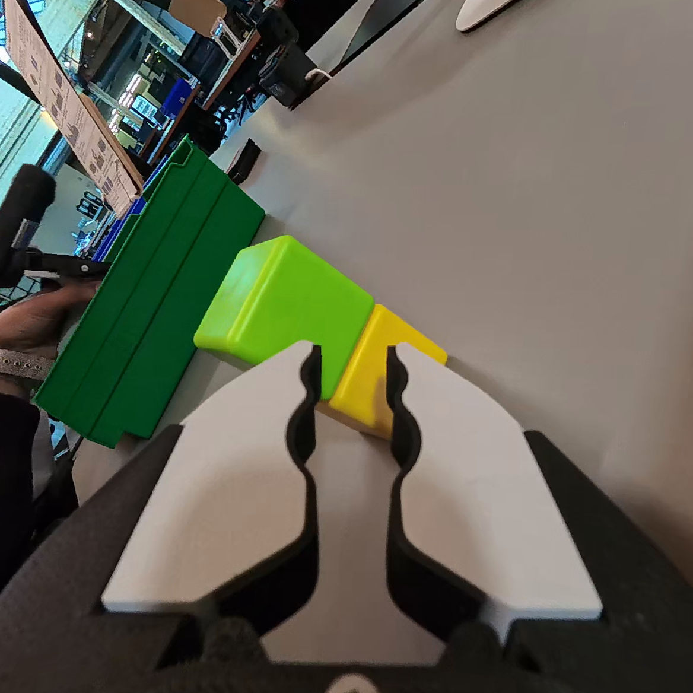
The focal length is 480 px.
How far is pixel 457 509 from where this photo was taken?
0.077 m

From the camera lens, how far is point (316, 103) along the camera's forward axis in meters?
0.602

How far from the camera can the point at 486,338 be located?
182 millimetres

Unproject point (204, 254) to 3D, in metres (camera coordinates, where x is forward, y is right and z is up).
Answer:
(0.480, -0.139, 0.088)

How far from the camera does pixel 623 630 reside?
0.059m

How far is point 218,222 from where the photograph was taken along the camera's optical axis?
48.8 centimetres

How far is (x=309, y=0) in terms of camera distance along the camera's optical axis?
217.9 cm

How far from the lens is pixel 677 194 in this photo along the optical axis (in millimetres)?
150

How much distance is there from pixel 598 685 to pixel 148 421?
45.6 centimetres

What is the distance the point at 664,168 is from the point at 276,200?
422mm

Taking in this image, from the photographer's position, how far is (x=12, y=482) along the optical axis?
1.346 ft

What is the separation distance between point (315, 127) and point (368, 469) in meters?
0.455

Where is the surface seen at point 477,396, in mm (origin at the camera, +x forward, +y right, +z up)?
(105, 29, -12)

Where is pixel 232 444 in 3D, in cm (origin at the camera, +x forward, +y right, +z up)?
(9.0, -2.2, -1.9)

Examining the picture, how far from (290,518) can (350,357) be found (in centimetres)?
8.8

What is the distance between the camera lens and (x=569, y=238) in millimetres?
175
